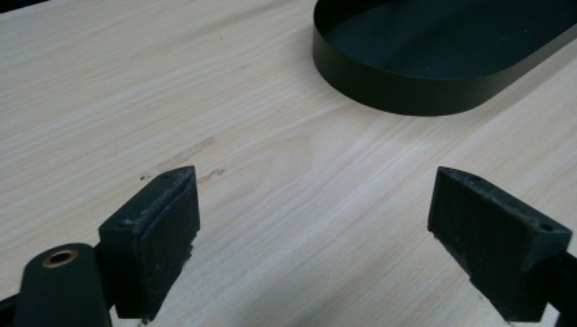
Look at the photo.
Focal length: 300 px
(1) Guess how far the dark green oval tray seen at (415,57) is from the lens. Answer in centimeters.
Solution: 23.6
